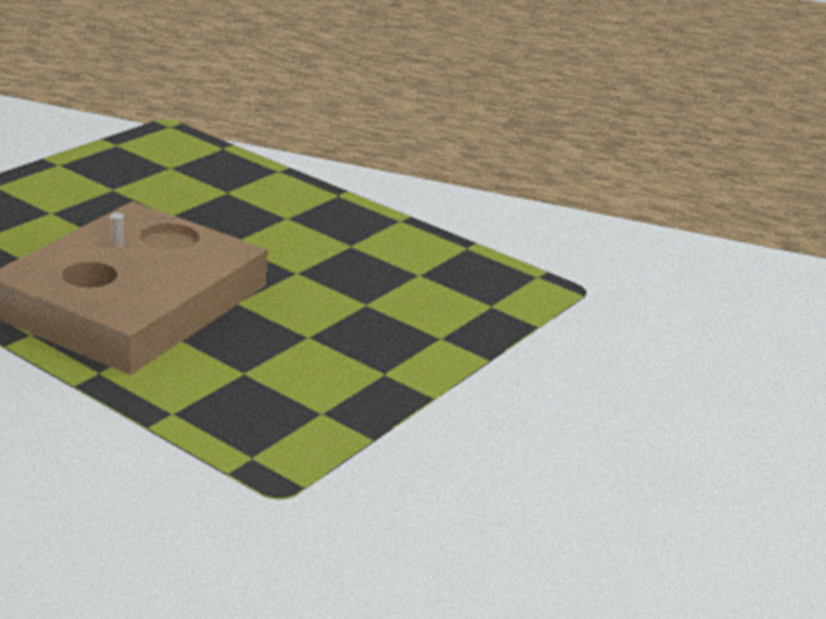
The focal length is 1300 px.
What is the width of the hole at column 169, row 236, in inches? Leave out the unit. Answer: 1.1
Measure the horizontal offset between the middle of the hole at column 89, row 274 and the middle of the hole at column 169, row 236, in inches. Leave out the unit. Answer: 2.1
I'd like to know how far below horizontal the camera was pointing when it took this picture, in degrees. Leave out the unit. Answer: 29
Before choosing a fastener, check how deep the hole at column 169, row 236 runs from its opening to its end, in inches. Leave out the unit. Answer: 0.2
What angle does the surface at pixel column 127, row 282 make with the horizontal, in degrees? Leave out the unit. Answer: 1
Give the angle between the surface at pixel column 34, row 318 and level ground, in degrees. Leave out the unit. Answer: 90
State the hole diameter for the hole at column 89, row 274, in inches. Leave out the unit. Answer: 1.0
